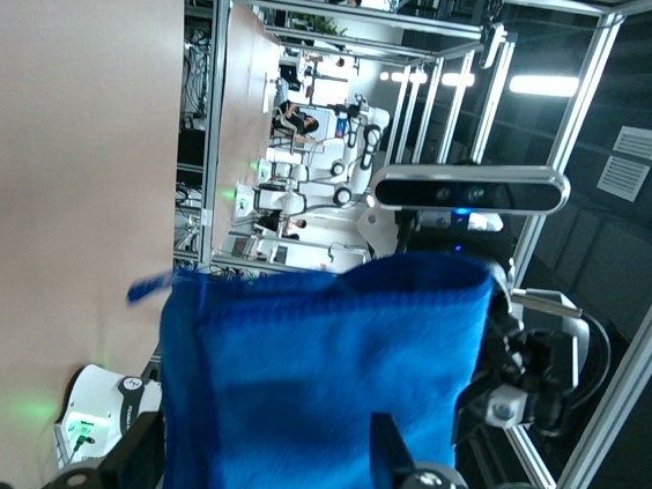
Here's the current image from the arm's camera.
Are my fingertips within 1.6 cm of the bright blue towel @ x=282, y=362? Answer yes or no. No.
